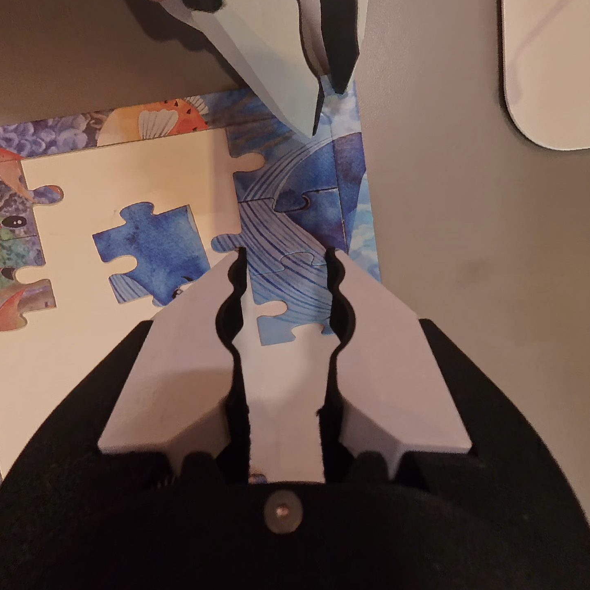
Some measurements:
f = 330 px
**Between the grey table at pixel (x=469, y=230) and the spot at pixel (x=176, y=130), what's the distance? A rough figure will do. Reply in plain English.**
Approximately 6 inches.

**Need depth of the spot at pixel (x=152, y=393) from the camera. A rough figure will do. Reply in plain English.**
Close to 3 inches.

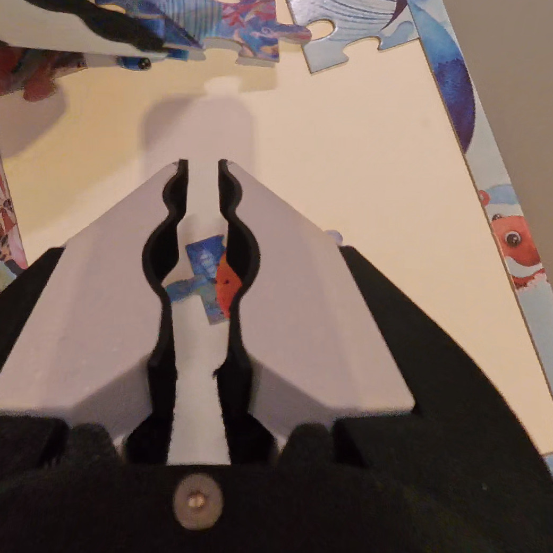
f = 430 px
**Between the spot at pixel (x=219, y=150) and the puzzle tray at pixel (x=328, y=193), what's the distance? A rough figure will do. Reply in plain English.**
Approximately 2 inches.

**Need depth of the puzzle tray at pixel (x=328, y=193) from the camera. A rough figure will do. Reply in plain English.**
Close to 7 inches.

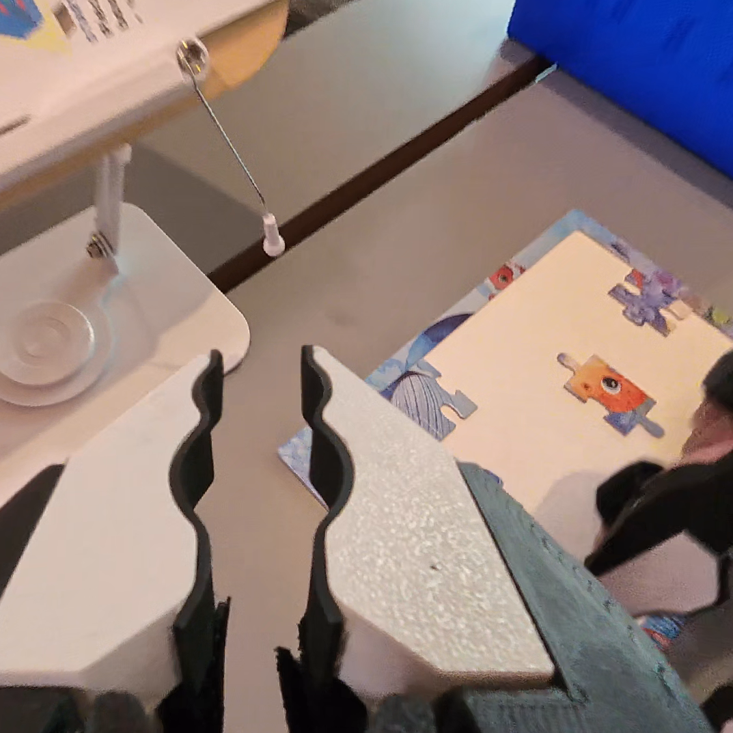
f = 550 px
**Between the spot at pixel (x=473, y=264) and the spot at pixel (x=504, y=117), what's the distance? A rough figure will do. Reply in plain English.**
Approximately 6 inches.

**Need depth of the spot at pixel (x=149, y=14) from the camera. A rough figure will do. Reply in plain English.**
Close to 8 inches.

